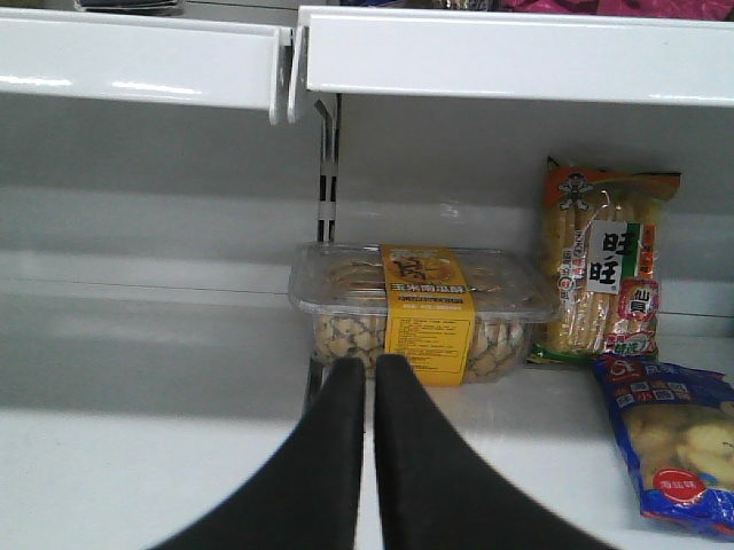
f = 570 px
Q: Judging by the image, how wide do you think the yellow label located at (424, 309) is?
a) 15 centimeters
b) 32 centimeters
c) 7 centimeters
A: c
Q: Next: the yellow label located at (424, 309) or the tall snack packet located at (601, 270), which is closer to the camera?
a) the yellow label
b) the tall snack packet
A: a
Q: Compute the depth of the blue bag located at (670, 440) in camera coordinates.
a) 62 centimeters
b) 41 centimeters
A: b
